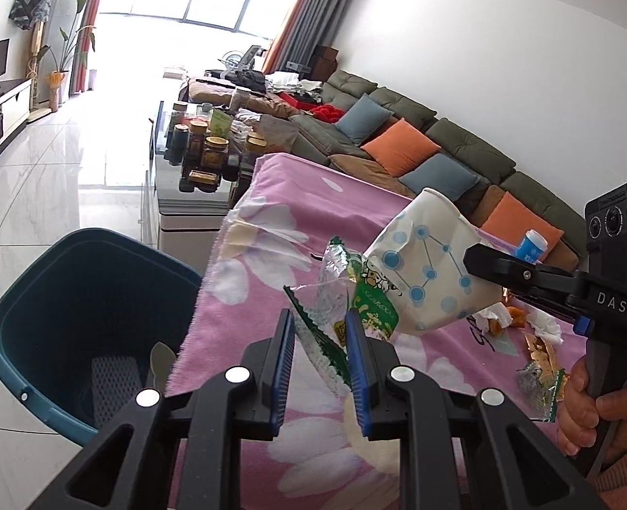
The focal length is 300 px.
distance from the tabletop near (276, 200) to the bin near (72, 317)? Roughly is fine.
~10 in.
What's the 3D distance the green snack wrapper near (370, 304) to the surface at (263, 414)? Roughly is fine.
~3 in.
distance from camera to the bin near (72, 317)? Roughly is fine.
~9 in.
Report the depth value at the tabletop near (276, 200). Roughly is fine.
~12 in.
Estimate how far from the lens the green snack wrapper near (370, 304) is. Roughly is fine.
~6 in.
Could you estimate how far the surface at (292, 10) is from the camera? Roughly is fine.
~91 in.
